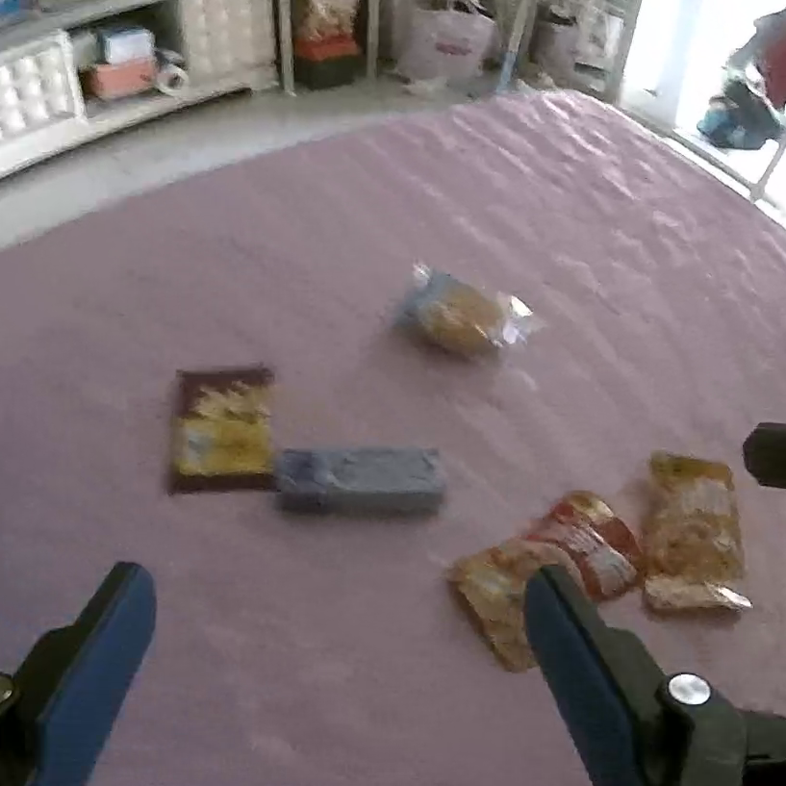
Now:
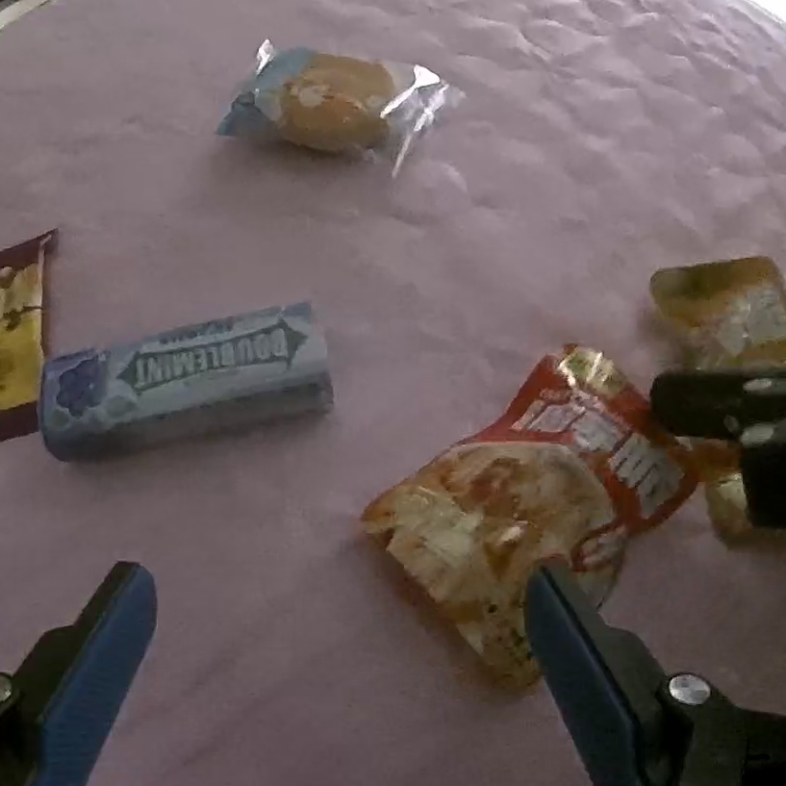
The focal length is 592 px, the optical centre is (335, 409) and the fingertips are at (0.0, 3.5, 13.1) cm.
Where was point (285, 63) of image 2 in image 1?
[436, 287]
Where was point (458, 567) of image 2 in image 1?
[493, 602]
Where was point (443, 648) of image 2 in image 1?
[482, 646]
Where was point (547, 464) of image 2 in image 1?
[550, 556]
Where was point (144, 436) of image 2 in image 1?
[338, 504]
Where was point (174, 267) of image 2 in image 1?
[355, 409]
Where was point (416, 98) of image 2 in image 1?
[514, 327]
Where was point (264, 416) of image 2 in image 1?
[404, 507]
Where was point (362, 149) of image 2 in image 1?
[475, 356]
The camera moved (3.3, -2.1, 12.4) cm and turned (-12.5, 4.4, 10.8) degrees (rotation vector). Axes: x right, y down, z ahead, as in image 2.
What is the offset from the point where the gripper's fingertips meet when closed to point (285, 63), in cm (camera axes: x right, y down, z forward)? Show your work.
In image 1: (436, 287)
Lens distortion: too large to triangulate
Depth ~ 20.3 cm
Right of the camera ~ -2.0 cm
Down from the camera ~ -13.5 cm
From the fingertips = (right, down, depth) - fingertips = (-2.0, -13.5, 20.3) - (0.0, 3.5, 13.1) = (-2.0, -17.0, 7.2) cm
Is that point where the fingertips would close? no
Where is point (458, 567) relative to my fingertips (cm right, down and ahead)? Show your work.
In image 1: (493, 602)
Lens distortion: too large to triangulate
Depth ~ 13.3 cm
Right of the camera ~ 2.9 cm
Down from the camera ~ 3.7 cm
From the fingertips = (right, down, depth) - fingertips = (2.9, 3.7, 13.3) - (0.0, 3.5, 13.1) = (2.9, 0.2, 0.2) cm
Is that point where the fingertips would close? maybe
